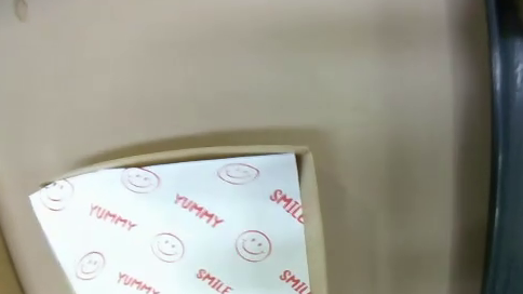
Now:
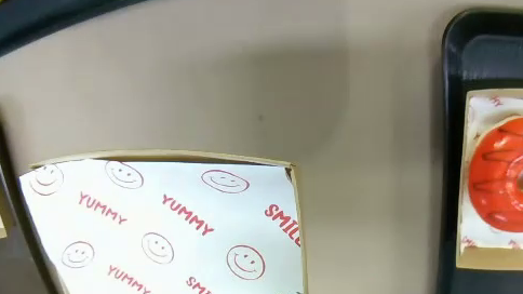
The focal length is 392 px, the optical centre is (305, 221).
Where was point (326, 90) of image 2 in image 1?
out of view
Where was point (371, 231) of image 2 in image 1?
[328, 6]
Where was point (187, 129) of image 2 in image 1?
out of view
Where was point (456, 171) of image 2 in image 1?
out of view
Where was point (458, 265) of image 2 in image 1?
out of view
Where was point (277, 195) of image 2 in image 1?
moved
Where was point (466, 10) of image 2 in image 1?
out of view
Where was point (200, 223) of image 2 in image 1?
moved
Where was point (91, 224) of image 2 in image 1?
moved
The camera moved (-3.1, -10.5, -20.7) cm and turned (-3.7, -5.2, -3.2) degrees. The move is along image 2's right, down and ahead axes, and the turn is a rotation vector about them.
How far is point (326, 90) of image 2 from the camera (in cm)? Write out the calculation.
Same point in image 1: out of view, so can't triangulate
Depth: about 29.4 cm
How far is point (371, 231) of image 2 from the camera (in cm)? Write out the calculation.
Same point in image 1: (328, 6)
Lens distortion: too large to triangulate
Depth: about 34.3 cm
